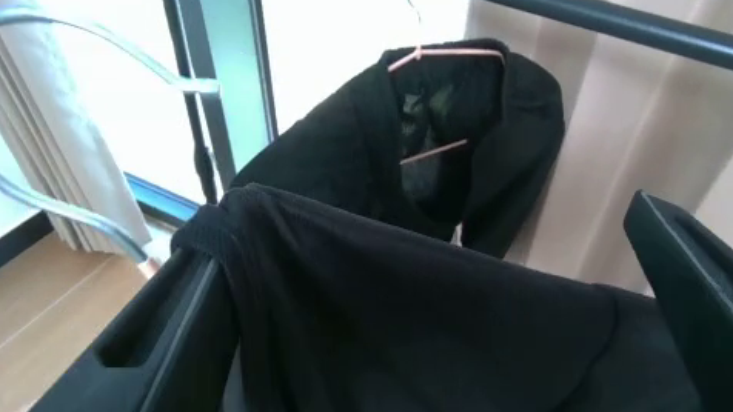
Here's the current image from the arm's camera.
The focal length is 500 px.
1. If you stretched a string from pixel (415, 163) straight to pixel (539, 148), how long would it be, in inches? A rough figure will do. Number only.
6
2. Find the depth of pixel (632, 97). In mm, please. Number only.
650
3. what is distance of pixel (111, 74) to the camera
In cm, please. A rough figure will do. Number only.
160
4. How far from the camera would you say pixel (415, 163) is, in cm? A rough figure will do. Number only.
59
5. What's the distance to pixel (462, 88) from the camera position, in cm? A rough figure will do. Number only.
56
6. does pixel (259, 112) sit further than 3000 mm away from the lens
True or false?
false
